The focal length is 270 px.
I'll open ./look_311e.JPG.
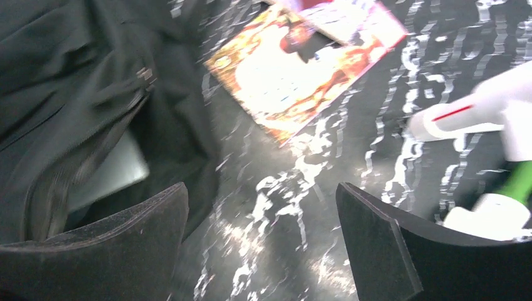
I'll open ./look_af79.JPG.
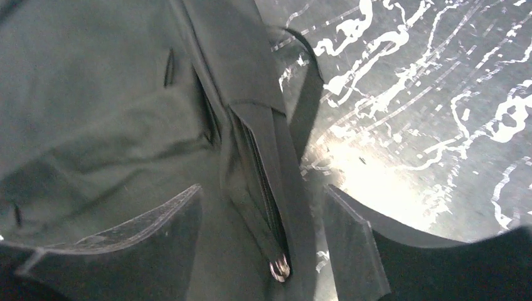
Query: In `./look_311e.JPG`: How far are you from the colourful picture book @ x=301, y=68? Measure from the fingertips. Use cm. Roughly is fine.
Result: 20
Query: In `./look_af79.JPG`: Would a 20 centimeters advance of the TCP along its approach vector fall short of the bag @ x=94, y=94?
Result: No
